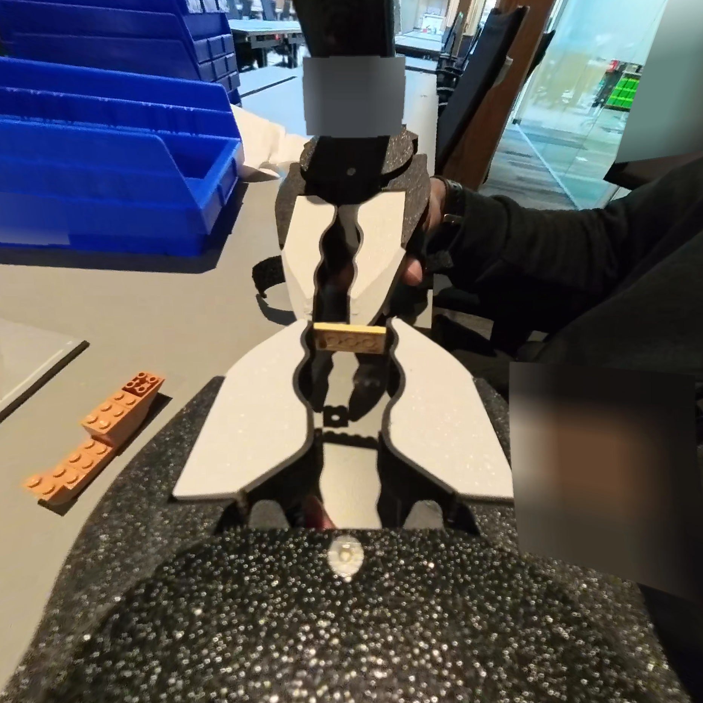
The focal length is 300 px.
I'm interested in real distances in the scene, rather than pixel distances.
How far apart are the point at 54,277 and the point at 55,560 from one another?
0.227m

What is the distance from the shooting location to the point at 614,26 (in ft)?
9.114

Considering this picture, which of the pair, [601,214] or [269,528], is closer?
[269,528]

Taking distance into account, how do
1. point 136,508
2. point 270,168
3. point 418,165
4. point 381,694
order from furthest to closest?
point 270,168 → point 418,165 → point 136,508 → point 381,694

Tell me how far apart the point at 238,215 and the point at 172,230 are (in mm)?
107

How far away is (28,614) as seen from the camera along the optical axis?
12.3 cm

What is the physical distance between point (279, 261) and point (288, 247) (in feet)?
0.177

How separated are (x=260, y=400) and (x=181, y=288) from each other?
0.226 meters

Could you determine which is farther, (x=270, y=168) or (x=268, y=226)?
(x=270, y=168)

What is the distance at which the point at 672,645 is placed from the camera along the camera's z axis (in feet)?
0.464

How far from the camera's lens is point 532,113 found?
4.167m

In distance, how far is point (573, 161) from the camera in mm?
3227

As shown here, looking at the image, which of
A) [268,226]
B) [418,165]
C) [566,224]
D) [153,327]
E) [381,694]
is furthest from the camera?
[268,226]

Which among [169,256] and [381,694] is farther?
[169,256]

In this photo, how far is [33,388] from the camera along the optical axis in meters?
0.183

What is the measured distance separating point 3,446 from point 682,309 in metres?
0.400

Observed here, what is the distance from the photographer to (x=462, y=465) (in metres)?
0.068

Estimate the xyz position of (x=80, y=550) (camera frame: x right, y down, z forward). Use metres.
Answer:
(-0.047, 0.035, 0.053)

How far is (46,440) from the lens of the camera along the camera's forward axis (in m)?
0.167

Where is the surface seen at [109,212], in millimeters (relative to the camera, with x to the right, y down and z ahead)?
(-202, -116, 251)

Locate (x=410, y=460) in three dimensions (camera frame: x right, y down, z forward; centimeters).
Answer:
(1.3, 2.4, 6.9)

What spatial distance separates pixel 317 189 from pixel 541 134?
17.303ft

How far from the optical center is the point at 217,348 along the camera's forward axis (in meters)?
0.223
